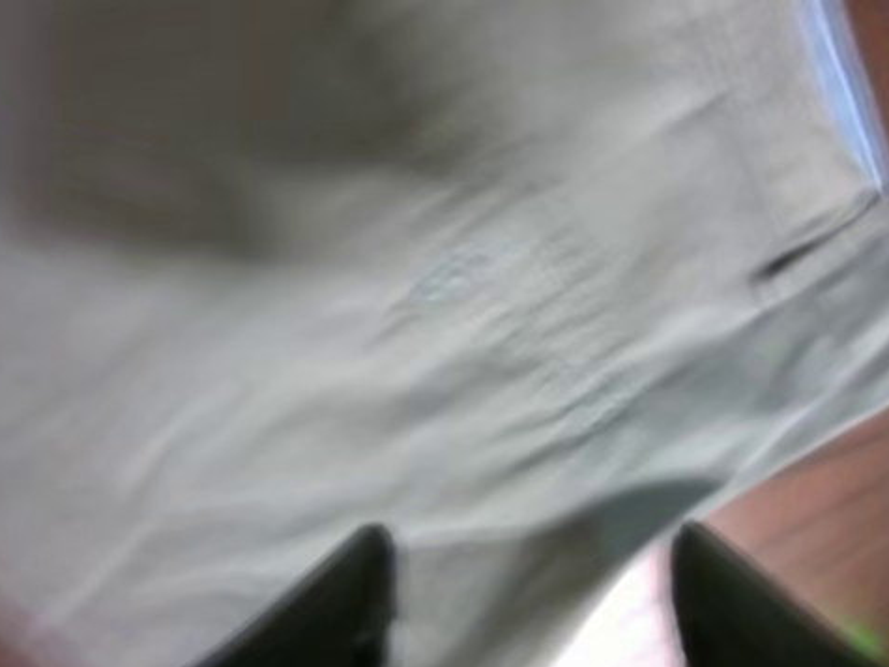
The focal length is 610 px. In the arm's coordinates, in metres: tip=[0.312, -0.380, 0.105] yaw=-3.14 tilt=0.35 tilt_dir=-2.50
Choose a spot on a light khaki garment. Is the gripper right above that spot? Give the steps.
Light khaki garment: pixel (457, 270)
Where the gripper would land: (436, 362)
Error right in the image ≈ 0.007 m
Error up in the image ≈ 0.030 m
Image right, in the arm's axes = (cos(yaw), sin(yaw)) = (cos(-3.14), sin(-3.14)) = (-1.000, -0.002)
Image up, in the arm's axes = (-sin(yaw), cos(yaw)) = (0.002, -1.000)
Move = error right × image right + error up × image up = 0.007 × (-1.000, -0.002) + 0.030 × (0.002, -1.000) = (-0.007, -0.030) m
Goal = tip + move = (0.312, -0.380) + (-0.007, -0.030) = (0.305, -0.410) m
Distance to move = √((-0.007)² + (-0.030)²) = 0.031 m
Lined up (within 0.02 m)? 0.031 ≥ 0.02, so no
